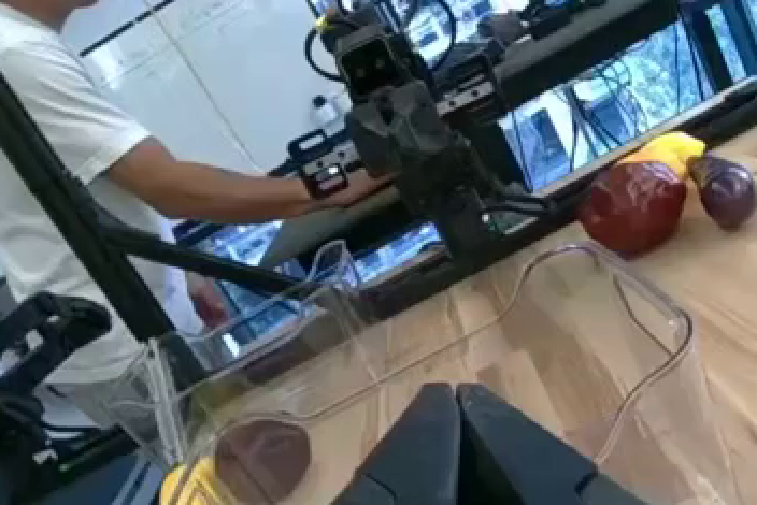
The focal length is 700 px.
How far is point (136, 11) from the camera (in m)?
3.268
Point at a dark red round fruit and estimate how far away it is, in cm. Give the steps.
Location: (263, 454)
Edge pixels: (216, 463), (308, 463)
Apparent size = 308 - 216 = 92 px
Physical size ≈ 7.0 cm
Depth = focal length · physical size / apparent size = 700 · 7.0 / 92 = 53.3 cm
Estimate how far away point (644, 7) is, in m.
1.004
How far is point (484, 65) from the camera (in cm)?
58.3
